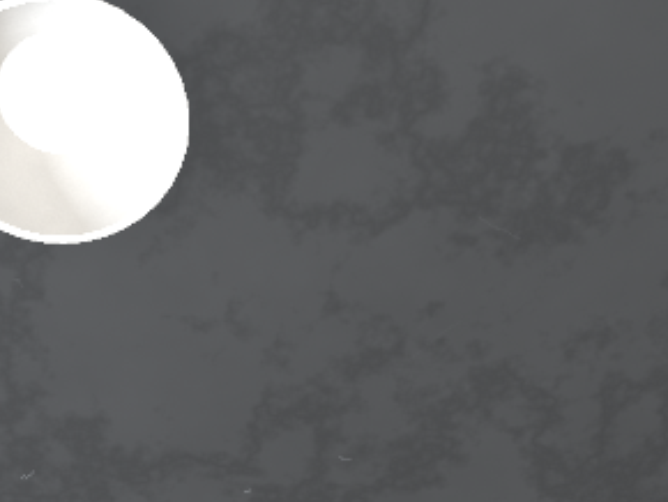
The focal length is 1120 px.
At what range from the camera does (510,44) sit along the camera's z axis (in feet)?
1.402

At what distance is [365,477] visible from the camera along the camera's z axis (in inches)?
20.26

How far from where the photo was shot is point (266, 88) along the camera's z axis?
419mm

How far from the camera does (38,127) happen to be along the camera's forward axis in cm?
40.7

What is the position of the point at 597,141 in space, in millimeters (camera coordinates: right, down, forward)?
(99, -41, 452)

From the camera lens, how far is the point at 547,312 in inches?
19.13

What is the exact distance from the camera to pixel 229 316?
0.463 metres

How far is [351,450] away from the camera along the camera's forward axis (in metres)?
0.506

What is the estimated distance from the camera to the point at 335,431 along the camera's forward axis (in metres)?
0.499

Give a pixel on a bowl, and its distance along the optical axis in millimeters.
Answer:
[56, 116], 406 millimeters
